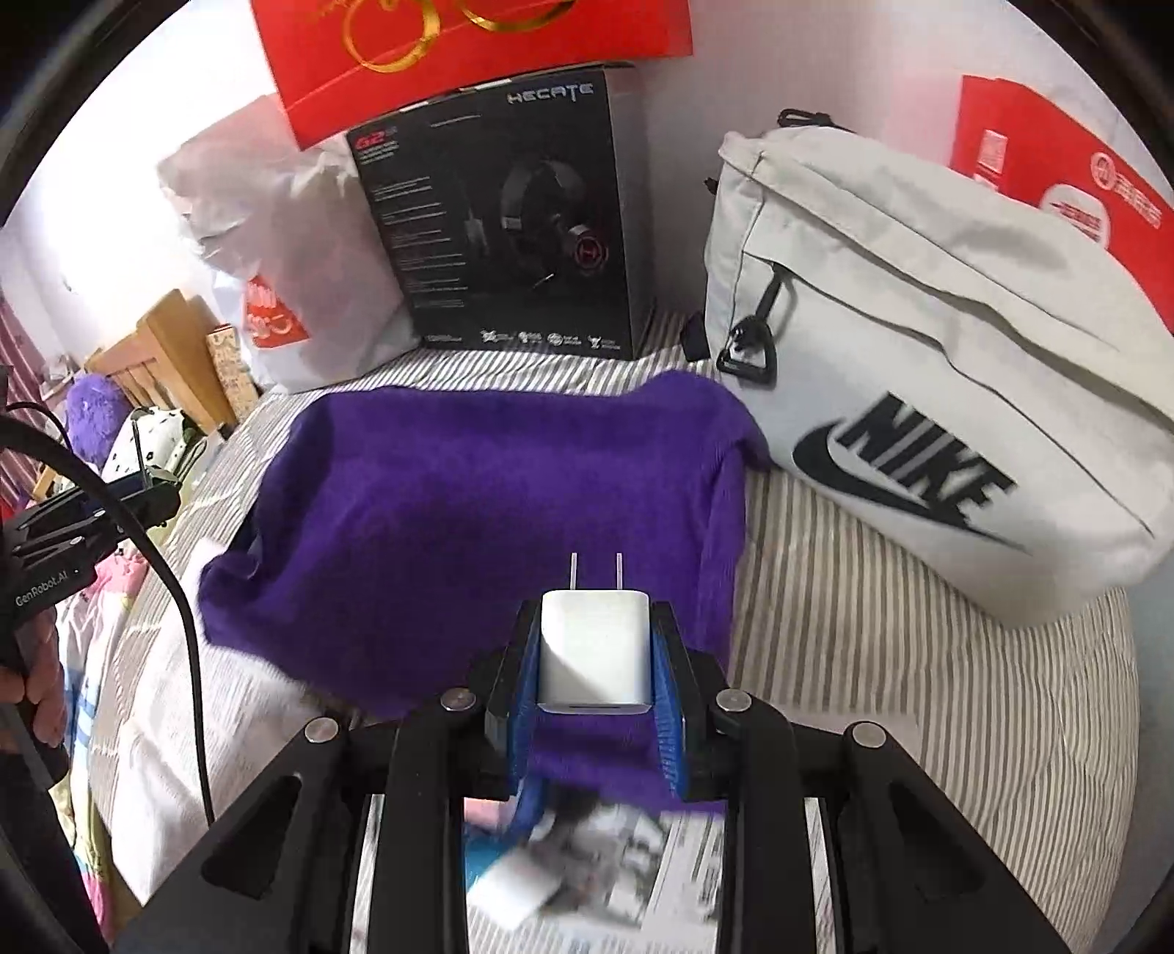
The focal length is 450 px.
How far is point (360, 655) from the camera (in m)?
0.226
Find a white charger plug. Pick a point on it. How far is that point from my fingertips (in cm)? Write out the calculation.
Where the fingertips would meet: pixel (600, 623), depth ≈ 12.9 cm
White charger plug: pixel (596, 634), depth ≈ 10.2 cm
Forward = object depth - fingertip depth = 10.2 - 12.9 = -2.7 cm
Right of the fingertips ≈ -0.1 cm
Down from the fingertips ≈ -0.5 cm
Total distance = √(forward² + right² + down²) = √((-2.7)² + (-0.1)² + (-0.5)²) = 2.7 cm
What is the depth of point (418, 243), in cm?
30.2
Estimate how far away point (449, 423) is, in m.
0.308
